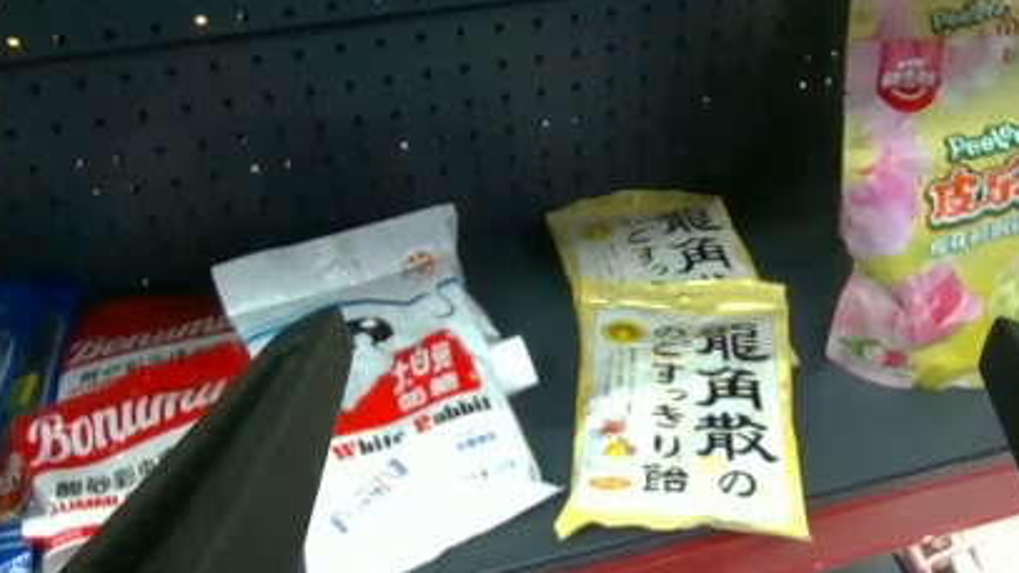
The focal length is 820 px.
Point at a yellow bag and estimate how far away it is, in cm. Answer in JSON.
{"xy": [687, 454], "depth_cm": 45.0}
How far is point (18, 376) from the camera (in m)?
0.495
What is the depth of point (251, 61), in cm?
48.5
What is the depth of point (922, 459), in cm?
48.3
